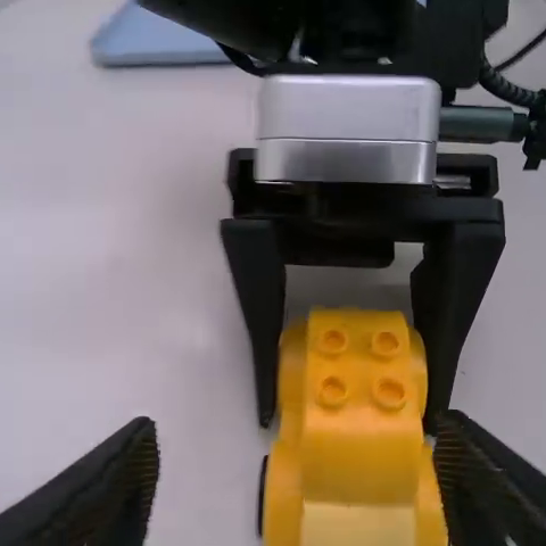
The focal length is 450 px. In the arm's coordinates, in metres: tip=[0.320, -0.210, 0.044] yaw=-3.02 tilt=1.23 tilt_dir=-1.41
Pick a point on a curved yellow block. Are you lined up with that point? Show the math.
Curved yellow block: pixel (350, 477)
Going straight down, the gripper lands at: (311, 493)
Offset right in the picture ≈ 0.011 m
Offset up in the picture ≈ 0.003 m
Picture right, in the arm's axes = (cos(yaw), sin(yaw)) = (cos(-3.02), sin(-3.02)) = (-0.993, -0.121)
Picture up, in the arm's axes = (-sin(yaw), cos(yaw)) = (0.121, -0.993)
Move = offset right * picture right + offset up * picture up = 0.011 * (-0.993, -0.121) + 0.003 * (0.121, -0.993) = (-0.011, -0.004) m
Target = tip + move = (0.320, -0.210) + (-0.011, -0.004) = (0.309, -0.214) m
Distance to move = sqrt((-0.011)^2 + (-0.004)^2) = 0.012 m
Lined up (within 0.02 m)? 0.012 < 0.02, so yes
